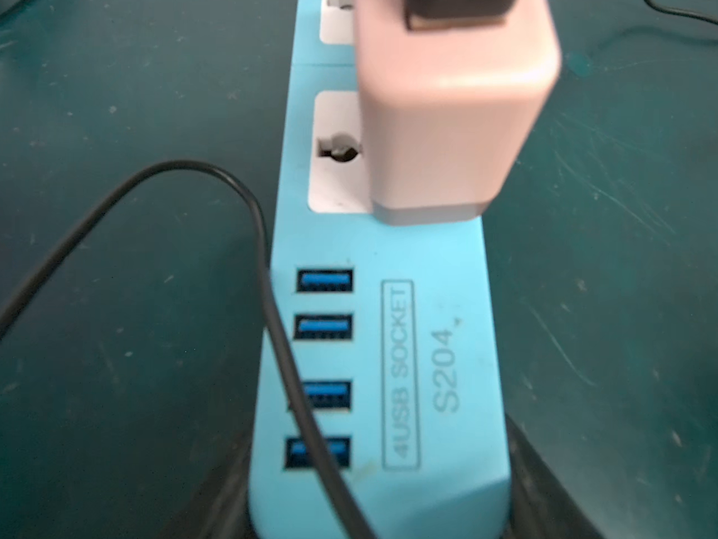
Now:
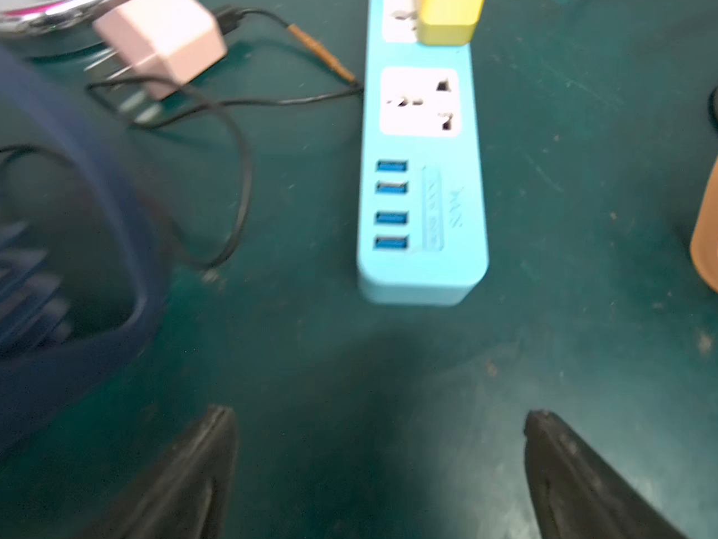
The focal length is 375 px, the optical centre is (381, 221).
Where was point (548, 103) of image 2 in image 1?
[567, 224]
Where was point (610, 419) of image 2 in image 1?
out of view
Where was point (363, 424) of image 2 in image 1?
out of view
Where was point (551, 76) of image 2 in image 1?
[571, 181]
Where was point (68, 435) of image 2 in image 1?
out of view
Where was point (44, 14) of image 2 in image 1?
out of view
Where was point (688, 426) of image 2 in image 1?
out of view
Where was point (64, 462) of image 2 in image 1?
out of view
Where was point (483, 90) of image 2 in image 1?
hidden
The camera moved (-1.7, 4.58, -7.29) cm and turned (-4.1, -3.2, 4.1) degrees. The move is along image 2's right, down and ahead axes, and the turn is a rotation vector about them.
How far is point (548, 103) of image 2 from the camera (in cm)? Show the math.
Same point in image 1: (567, 224)
Lens distortion: small, but non-square pixels can throw off triangulation
Depth by eye ≈ 19.8 cm
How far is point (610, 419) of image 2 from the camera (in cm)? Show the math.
Same point in image 1: out of view, so can't triangulate
Depth by eye ≈ 14.5 cm
